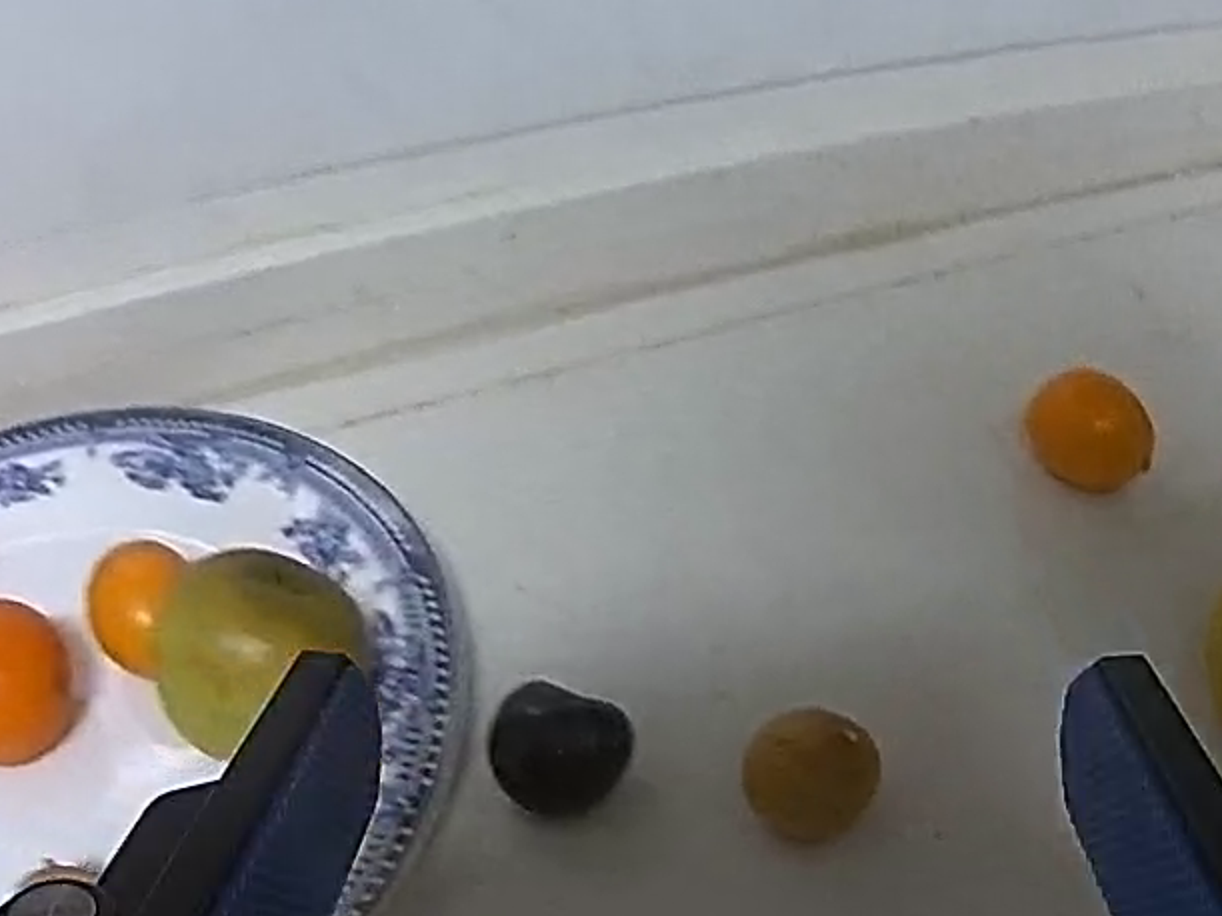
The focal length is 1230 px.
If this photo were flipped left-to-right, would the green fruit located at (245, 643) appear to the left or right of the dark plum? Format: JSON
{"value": "right"}
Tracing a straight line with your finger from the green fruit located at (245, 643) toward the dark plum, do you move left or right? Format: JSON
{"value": "right"}
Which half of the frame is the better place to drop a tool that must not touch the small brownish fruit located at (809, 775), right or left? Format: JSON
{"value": "left"}
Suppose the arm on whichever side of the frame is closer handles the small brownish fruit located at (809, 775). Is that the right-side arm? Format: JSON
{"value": "yes"}
